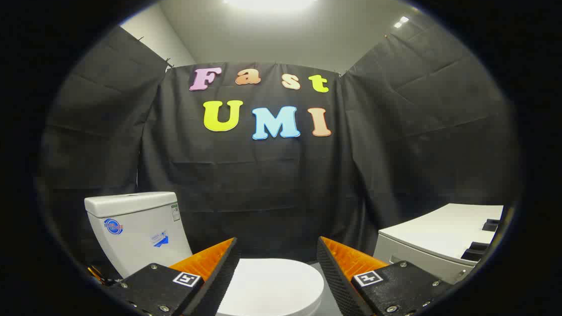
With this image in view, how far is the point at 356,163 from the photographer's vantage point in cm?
115.7

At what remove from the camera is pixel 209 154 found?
3.671 ft

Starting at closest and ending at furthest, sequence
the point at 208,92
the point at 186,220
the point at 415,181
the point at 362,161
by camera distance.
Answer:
the point at 415,181
the point at 186,220
the point at 362,161
the point at 208,92

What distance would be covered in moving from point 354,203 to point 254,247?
853 mm

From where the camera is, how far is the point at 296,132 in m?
1.340

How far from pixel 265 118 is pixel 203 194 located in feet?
2.699

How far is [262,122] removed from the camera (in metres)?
1.308

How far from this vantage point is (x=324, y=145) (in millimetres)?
1345

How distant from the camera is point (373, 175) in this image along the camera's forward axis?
1.000m

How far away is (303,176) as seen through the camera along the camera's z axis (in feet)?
4.112

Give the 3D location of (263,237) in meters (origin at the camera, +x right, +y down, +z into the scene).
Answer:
(-0.129, 0.650, 1.044)

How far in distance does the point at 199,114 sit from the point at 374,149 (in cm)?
136.8

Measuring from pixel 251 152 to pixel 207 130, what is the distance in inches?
15.58

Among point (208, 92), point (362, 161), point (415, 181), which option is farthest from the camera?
point (208, 92)

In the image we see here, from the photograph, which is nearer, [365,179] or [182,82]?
[365,179]

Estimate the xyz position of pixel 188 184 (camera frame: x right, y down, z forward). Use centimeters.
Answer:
(-64.6, 20.0, 100.9)

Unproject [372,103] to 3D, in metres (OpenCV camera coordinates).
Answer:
(0.721, -0.519, 1.108)

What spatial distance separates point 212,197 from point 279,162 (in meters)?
0.576

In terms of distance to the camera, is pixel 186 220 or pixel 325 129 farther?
pixel 325 129

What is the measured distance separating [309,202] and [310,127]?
711mm

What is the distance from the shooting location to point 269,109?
4.456 feet

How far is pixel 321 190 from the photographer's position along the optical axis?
4.054 ft

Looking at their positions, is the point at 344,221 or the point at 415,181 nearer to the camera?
the point at 415,181
